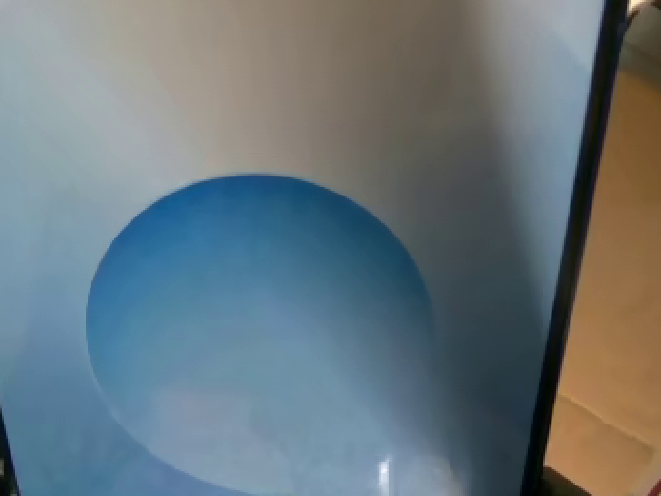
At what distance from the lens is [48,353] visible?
0.255 feet

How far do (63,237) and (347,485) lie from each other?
51 mm

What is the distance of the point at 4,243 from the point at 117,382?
0.075 ft

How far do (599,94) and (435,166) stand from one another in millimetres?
19

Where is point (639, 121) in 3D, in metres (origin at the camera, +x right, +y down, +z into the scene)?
(0.404, -0.166, 0.865)

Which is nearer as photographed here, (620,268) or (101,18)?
(101,18)

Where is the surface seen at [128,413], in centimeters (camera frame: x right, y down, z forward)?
(-2.7, 2.2, 8.1)

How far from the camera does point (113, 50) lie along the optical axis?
6.8cm

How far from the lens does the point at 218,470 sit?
0.276 feet

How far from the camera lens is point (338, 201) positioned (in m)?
0.074

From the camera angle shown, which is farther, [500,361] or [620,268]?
[620,268]

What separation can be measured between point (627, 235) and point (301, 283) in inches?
34.89

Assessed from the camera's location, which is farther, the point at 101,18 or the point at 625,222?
the point at 625,222

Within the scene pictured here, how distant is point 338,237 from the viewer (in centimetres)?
7.6

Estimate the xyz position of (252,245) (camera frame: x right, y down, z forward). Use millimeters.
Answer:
(-10, 0, 75)

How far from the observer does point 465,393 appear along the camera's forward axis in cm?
8.2

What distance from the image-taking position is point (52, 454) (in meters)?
0.082

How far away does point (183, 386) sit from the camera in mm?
80

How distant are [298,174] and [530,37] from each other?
0.095 ft

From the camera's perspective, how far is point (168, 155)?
0.234 feet
